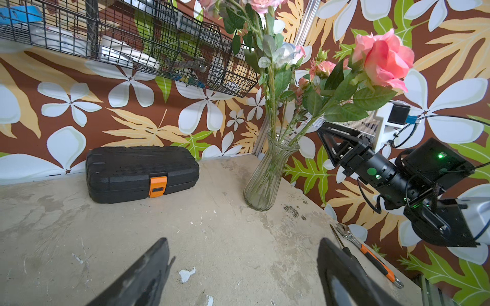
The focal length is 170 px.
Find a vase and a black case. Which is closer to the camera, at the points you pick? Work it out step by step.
Vase: at (262, 186), depth ≈ 50.1 cm
Black case: at (120, 168), depth ≈ 37.9 cm
Depths: 37.9 < 50.1
Closer to the camera: black case
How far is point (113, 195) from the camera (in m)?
0.36
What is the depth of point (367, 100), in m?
0.29
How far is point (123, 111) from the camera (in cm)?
44.7
